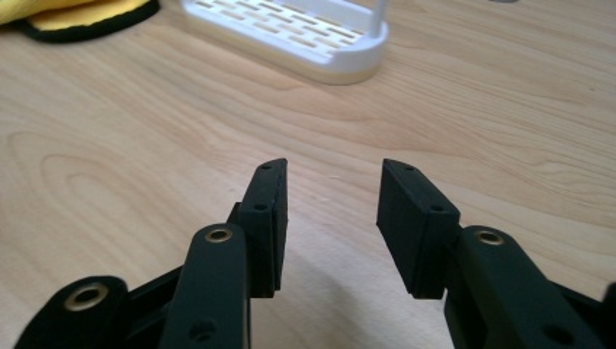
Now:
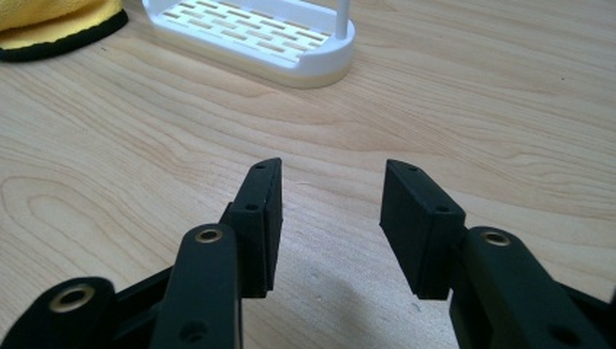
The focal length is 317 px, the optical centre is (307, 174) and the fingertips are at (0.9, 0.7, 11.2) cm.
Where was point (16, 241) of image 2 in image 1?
[56, 217]
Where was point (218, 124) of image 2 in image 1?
[250, 115]
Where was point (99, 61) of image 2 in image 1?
[133, 47]
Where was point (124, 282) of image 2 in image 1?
[157, 266]
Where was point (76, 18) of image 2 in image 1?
[110, 2]
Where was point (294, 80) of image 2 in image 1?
[324, 76]
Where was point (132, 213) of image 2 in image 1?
[168, 196]
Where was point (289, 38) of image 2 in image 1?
[321, 34]
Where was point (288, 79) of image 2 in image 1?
[319, 74]
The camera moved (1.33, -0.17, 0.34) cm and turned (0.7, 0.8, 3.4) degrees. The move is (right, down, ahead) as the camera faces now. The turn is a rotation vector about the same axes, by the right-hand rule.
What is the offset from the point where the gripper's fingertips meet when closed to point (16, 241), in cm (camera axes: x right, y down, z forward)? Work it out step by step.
Same point in image 1: (56, 217)
Lens distortion: small
Corrected for the turn = (56, 217) rotated by (-0.7, -0.8, -3.4) degrees = (51, 237)
Disparity in x = 51 - 16 = 35 px
Pixels from centre = 51 - 307 = -256 px
Depth = (focal length * move right - pixels from centre * move ahead) / disparity = (317 * 1.33 - (-256) * 0.34) / 35 = (421.61 - (-87.04)) / 35 = 508.65 / 35 = 14.5 cm
Right of the camera: about -13.5 cm
Down from the camera: about 3.1 cm
From the fingertips = (right, down, depth) - fingertips = (-13.5, 3.1, 14.5) - (0.9, 0.7, 11.2) = (-14.4, 2.4, 3.3) cm
Between the fingers? no
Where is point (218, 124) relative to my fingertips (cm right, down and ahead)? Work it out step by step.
Same point in image 1: (250, 115)
Lens distortion: small
Corrected for the turn = (250, 115) rotated by (-0.7, -0.8, -3.4) degrees = (242, 122)
Disparity in x = 242 - 218 = 24 px
Pixels from centre = 242 - 307 = -65 px
Depth = (focal length * move right - pixels from centre * move ahead) / disparity = (317 * 1.33 - (-65) * 0.34) / 24 = (421.61 - (-22.1)) / 24 = 443.71 / 24 = 18.5 cm
Right of the camera = (x - centre x) * depth / focal length = (218 - 307) * 18.5 / 317 = -5.2 cm
Down from the camera = (y - centre y) * depth / focal length = (124 - 174) * 18.5 / 317 = -2.9 cm
From the fingertips = (right, down, depth) - fingertips = (-5.2, -2.9, 18.5) - (0.9, 0.7, 11.2) = (-6.1, -3.6, 7.3) cm
Between the fingers? no
